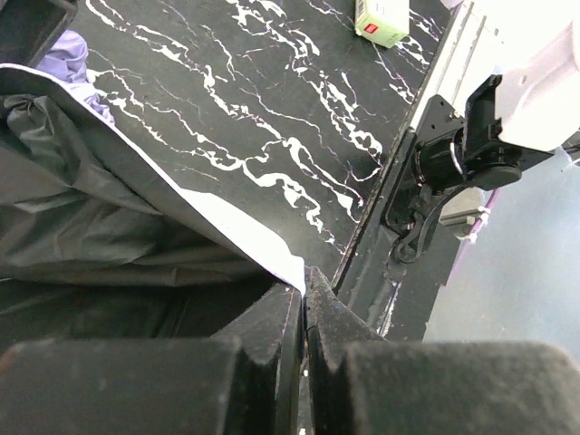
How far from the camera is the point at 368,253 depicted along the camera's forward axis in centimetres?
40.9

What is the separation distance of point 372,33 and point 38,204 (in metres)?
0.39

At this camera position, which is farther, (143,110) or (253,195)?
(253,195)

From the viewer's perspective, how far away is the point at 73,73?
0.23 metres

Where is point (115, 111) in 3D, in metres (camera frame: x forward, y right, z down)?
(0.320, -0.140, -0.085)

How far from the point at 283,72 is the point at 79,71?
209mm

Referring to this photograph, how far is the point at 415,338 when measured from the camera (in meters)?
0.41

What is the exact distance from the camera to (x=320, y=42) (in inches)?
16.80

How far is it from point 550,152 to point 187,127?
1.053ft

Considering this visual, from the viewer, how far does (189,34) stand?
14.17 inches

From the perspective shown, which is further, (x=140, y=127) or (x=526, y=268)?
(x=526, y=268)

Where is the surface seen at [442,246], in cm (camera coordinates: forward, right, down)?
(45.6, 18.1, 3.5)

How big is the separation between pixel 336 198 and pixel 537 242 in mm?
345

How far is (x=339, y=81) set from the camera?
429 mm

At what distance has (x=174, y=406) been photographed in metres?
0.03

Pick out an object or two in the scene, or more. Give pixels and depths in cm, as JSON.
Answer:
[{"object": "umbrella", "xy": [111, 190], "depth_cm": 16.5}]

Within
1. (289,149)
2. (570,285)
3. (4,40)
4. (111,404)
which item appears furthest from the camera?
(570,285)

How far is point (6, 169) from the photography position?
17.9 centimetres
